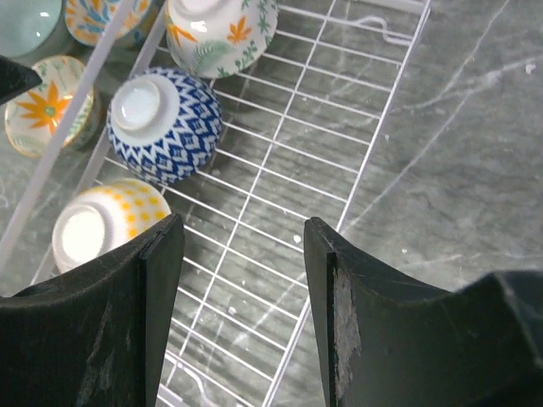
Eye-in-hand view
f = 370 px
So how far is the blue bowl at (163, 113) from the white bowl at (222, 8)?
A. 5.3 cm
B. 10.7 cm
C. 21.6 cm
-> B
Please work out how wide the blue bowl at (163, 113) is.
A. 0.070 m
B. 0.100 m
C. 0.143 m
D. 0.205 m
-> B
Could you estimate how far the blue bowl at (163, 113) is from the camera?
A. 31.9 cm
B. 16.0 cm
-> A
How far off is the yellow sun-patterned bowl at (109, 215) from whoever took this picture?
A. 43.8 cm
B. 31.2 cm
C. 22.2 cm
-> B
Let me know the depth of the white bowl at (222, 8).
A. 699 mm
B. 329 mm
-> B
